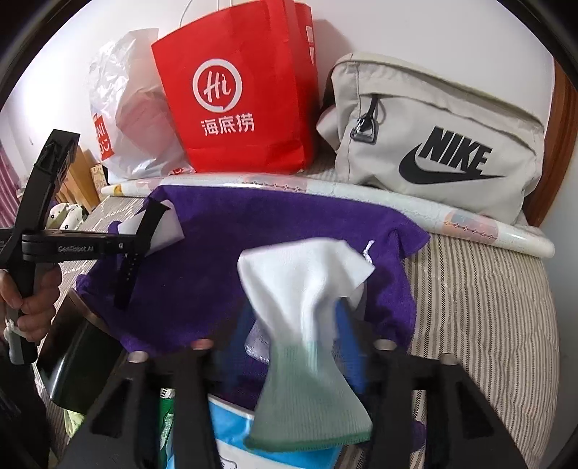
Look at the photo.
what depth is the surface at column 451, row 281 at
~19.1cm
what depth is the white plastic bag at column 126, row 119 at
~25.8cm
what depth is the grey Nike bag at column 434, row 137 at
~18.9cm
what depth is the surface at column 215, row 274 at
~22.1cm
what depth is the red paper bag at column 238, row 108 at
~26.1cm
